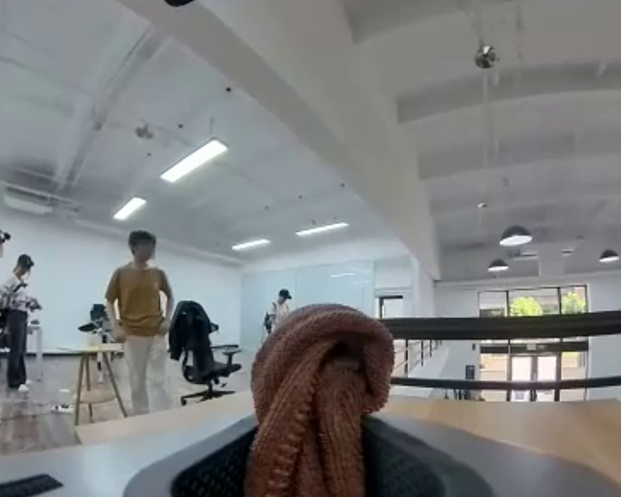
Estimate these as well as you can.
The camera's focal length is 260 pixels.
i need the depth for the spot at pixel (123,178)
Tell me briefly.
Estimated at 465 centimeters.
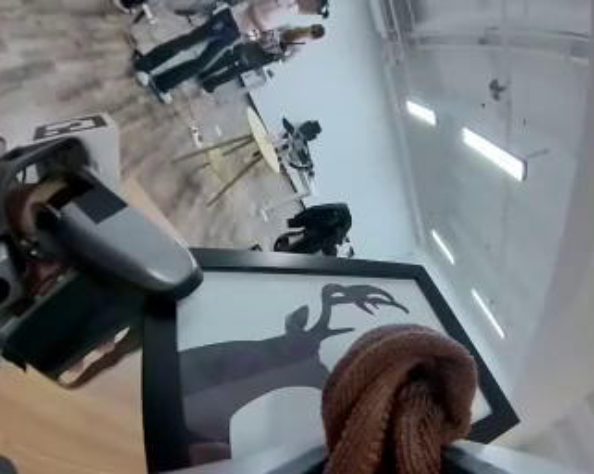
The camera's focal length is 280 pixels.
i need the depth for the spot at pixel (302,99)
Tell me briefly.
Estimated at 649 centimeters.
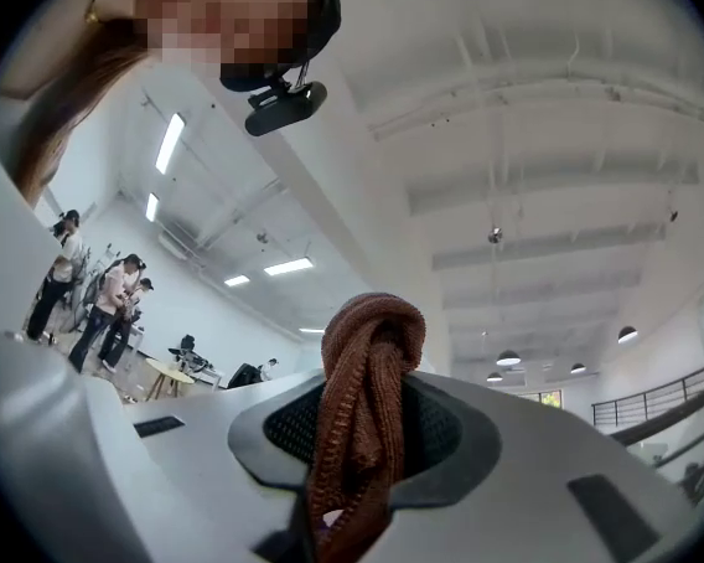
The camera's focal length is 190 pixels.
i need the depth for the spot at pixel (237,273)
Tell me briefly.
Estimated at 598 centimeters.
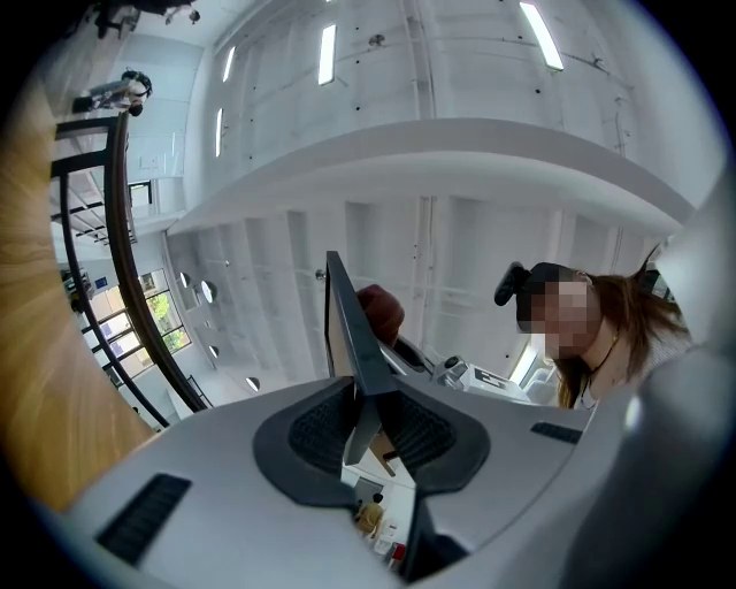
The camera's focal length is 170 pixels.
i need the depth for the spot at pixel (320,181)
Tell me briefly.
Estimated at 146 centimeters.
